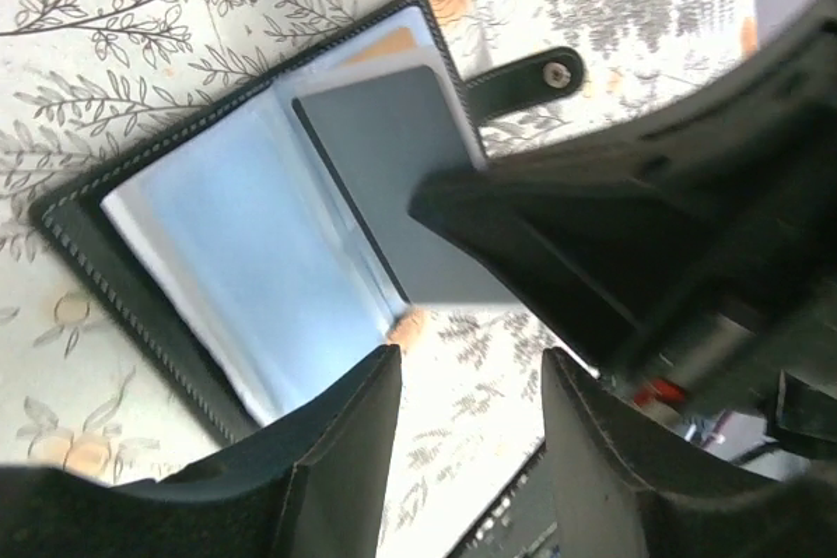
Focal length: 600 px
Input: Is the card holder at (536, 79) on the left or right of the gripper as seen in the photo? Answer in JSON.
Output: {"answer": "right"}
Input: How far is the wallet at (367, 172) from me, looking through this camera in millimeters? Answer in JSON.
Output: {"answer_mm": 195}
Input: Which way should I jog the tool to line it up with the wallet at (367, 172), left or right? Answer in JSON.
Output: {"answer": "left"}
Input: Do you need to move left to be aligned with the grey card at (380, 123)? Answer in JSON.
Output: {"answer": true}
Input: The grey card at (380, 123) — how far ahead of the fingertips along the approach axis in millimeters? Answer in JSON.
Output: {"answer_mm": 69}
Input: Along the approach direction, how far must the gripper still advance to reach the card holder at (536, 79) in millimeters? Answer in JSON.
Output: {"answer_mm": 142}
